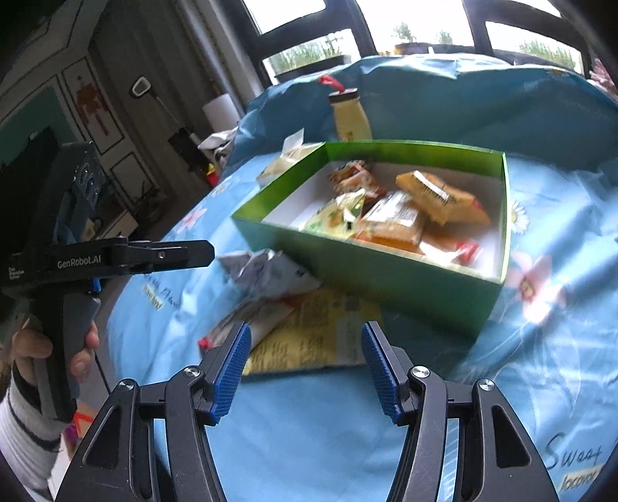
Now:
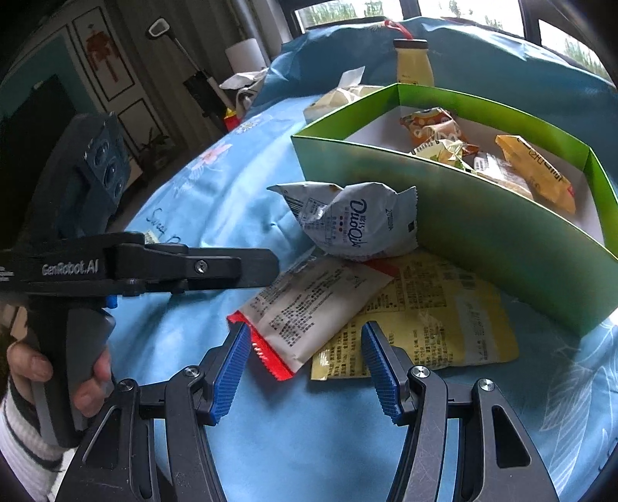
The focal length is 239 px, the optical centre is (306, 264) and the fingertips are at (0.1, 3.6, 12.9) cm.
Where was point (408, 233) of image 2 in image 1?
[311, 277]
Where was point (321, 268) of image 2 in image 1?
[251, 306]
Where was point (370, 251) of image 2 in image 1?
[283, 292]
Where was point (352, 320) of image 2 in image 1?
[266, 337]
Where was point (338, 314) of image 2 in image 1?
[257, 333]
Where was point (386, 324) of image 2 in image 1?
[284, 339]
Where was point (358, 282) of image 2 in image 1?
[270, 312]
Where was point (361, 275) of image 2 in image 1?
[273, 308]
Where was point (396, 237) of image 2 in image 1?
[302, 281]
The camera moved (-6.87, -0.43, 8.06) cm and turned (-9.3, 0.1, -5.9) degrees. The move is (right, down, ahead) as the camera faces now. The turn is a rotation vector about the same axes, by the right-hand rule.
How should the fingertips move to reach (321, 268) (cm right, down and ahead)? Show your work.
Same point in image 1: (251, 306)
Lens distortion: small
Corrected for the turn = (251, 306) rotated by (9.3, -0.1, 5.9) degrees = (249, 261)
Parallax in x = 249 - 321 = -72 px
Pixels from centre = 249 - 306 = -57 px
Depth = (focal length * move right - pixels from centre * move ahead) / parallax = (239 * (-6.87) - (-57) * 8.06) / (-72) = (-1641.93 - (-459.42)) / (-72) = -1182.51 / (-72) = 16.4 cm
Right of the camera = (x - centre x) * depth / focal length = (321 - 306) * 16.4 / 239 = 1.0 cm
Down from the camera = (y - centre y) * depth / focal length = (268 - 264) * 16.4 / 239 = 0.3 cm
Offset = (right, down, depth) - fingertips = (1.0, 0.3, 16.4) - (0.1, 3.6, 12.9) = (0.9, -3.3, 3.5) cm
Would the fingertips close on that exact spot? no
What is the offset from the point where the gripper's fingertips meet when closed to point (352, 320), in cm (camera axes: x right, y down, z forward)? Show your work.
Same point in image 1: (266, 337)
Lens distortion: small
Corrected for the turn = (266, 337) rotated by (9.3, -0.1, 5.9) degrees = (262, 292)
Parallax in x = 262 - 352 = -90 px
Pixels from centre = 262 - 306 = -44 px
Depth = (focal length * move right - pixels from centre * move ahead) / parallax = (239 * (-6.87) - (-44) * 8.06) / (-90) = (-1641.93 - (-354.64)) / (-90) = -1287.29 / (-90) = 14.3 cm
Right of the camera: about 2.8 cm
Down from the camera: about 3.5 cm
Offset = (right, down, depth) - fingertips = (2.8, 3.5, 14.3) - (0.1, 3.6, 12.9) = (2.7, -0.1, 1.4) cm
Would the fingertips close on that exact spot? maybe
